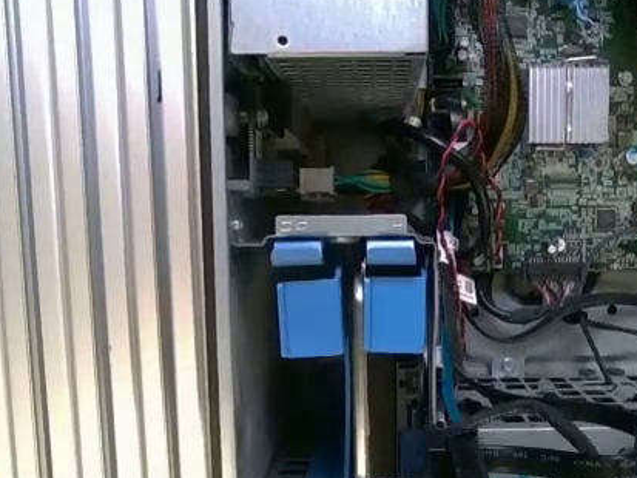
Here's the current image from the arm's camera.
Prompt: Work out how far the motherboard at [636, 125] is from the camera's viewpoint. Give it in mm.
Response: 323 mm

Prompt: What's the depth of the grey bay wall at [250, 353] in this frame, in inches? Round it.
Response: 9 in

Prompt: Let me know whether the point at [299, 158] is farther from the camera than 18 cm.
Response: yes

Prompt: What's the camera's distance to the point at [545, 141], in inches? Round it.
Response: 13 in

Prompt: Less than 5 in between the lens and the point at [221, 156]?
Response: no

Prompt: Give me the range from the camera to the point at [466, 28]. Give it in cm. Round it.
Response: 33 cm

